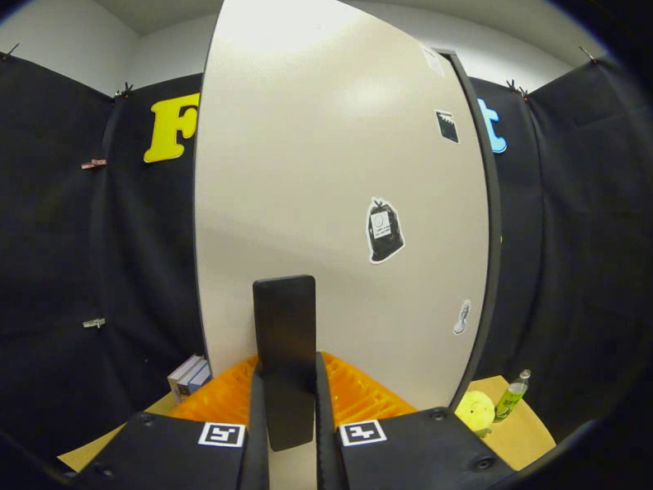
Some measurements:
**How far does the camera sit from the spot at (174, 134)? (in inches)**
31.1 inches

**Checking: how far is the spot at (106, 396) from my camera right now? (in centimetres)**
58.7 centimetres

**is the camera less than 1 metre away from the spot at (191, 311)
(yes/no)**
yes

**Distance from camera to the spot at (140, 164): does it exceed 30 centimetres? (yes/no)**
yes

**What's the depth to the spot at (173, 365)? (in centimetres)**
76.1 centimetres

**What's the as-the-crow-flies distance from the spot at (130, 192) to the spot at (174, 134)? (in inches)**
11.6 inches

